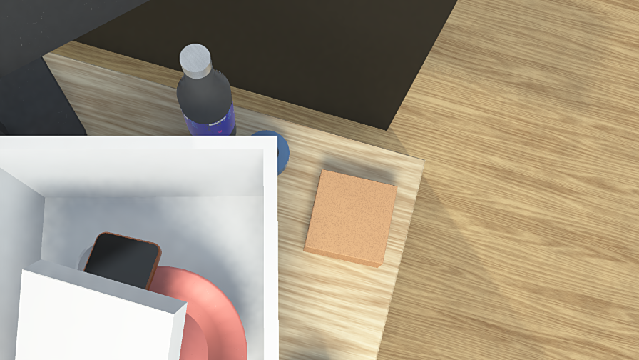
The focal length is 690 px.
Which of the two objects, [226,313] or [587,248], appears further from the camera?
[587,248]

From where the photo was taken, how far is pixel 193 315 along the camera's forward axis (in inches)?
29.97

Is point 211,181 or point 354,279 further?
point 354,279

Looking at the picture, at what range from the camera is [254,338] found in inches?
33.10

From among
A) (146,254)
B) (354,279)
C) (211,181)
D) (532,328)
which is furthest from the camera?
(532,328)

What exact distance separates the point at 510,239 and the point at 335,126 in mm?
536

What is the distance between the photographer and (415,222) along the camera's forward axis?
176.7 centimetres

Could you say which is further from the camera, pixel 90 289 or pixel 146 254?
pixel 146 254

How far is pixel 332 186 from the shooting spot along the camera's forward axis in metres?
0.850

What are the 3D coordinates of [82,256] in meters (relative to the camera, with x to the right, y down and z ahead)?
(-0.285, 0.091, 0.830)

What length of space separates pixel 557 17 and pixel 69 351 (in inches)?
66.60

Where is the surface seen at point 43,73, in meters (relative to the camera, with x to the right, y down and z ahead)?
(-0.357, -0.137, 0.893)

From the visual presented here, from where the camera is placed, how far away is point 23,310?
2.098 feet

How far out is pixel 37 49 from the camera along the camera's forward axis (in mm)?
772

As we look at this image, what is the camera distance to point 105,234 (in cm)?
74.0

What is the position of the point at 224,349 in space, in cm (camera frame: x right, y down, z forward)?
(-10.4, 18.5, 75.4)

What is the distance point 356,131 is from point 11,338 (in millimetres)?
1188

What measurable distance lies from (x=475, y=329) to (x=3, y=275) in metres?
1.252

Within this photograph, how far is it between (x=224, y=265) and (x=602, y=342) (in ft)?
4.060

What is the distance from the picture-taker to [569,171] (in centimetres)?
182.9

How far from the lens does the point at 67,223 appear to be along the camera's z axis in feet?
2.814

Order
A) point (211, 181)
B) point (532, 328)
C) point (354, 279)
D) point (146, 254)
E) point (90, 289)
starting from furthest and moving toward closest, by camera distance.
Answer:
point (532, 328) > point (354, 279) > point (211, 181) > point (146, 254) > point (90, 289)

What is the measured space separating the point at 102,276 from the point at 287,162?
10.74 inches
